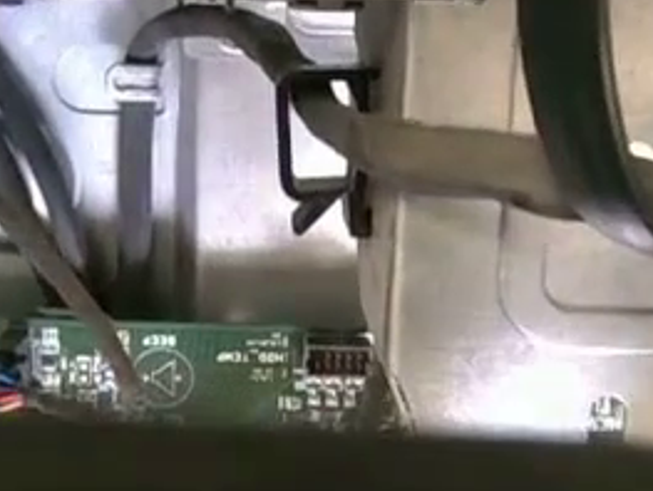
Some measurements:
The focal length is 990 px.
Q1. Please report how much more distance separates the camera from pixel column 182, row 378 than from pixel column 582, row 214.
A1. Around 0.112 meters.

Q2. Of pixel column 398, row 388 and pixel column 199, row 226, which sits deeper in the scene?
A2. Pixel column 199, row 226.

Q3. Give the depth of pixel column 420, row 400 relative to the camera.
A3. Around 0.110 meters.

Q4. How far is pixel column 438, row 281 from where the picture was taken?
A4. Around 0.107 meters.

